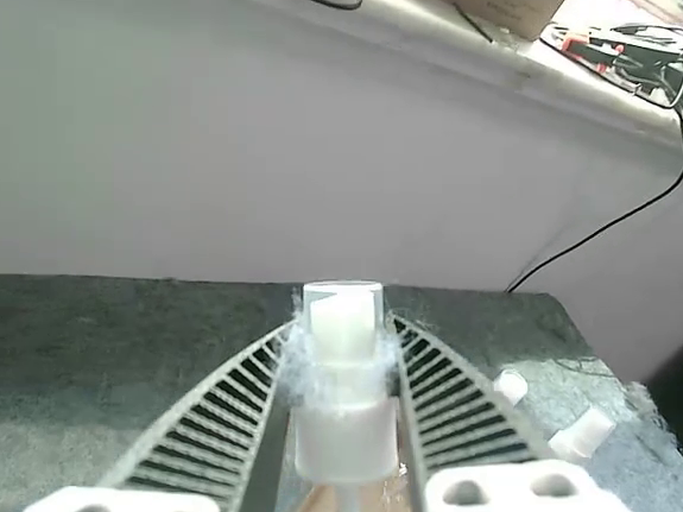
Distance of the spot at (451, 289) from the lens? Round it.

about 62 cm

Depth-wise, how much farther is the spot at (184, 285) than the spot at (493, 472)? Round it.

about 39 cm

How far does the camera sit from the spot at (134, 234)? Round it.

about 42 cm

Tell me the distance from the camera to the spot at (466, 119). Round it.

about 45 cm

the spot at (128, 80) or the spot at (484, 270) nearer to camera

the spot at (128, 80)

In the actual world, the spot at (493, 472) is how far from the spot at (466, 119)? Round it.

about 41 cm

